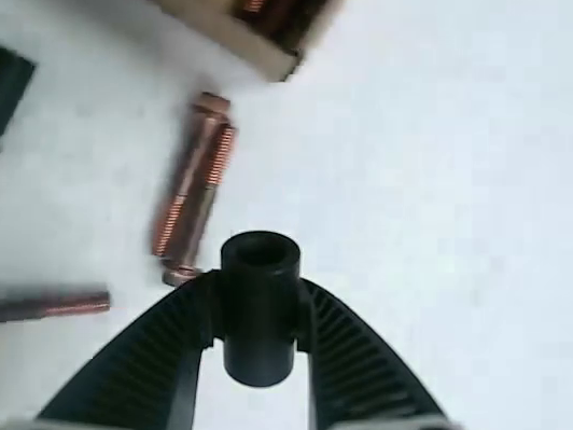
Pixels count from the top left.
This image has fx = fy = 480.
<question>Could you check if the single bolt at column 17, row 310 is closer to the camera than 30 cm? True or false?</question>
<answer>true</answer>
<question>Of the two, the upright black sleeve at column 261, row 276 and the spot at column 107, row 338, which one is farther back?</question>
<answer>the spot at column 107, row 338</answer>
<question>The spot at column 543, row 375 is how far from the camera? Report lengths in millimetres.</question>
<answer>251 mm</answer>
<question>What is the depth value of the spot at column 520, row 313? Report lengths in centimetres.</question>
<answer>24.5 cm</answer>
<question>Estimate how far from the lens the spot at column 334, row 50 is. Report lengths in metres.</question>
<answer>0.216 m</answer>
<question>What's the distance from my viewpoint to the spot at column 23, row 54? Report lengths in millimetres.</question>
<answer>199 mm</answer>
